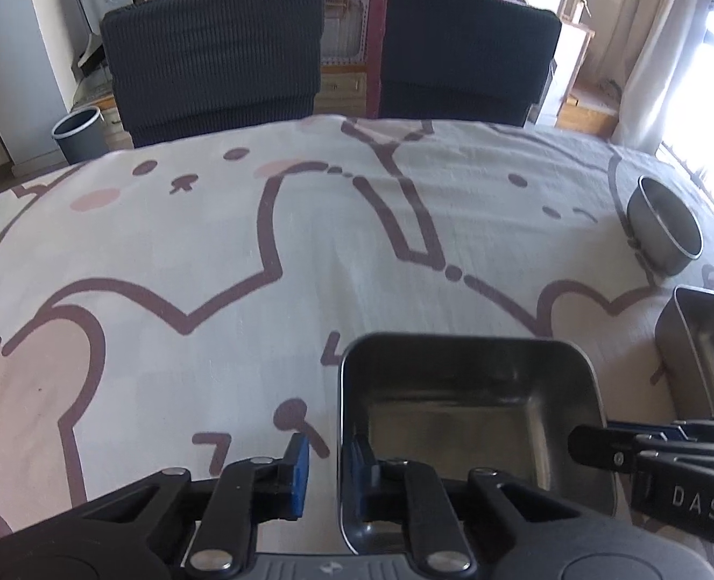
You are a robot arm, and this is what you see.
From the camera's viewpoint, the farther of the spot at column 127, row 322 and the spot at column 6, row 218 is the spot at column 6, row 218.
The spot at column 353, row 287 appears at a camera distance of 10.2 inches.
From the spot at column 353, row 287 to the spot at column 212, row 387 it is 4.2 inches.
The spot at column 212, row 387 has a depth from the camera of 8.3 inches.
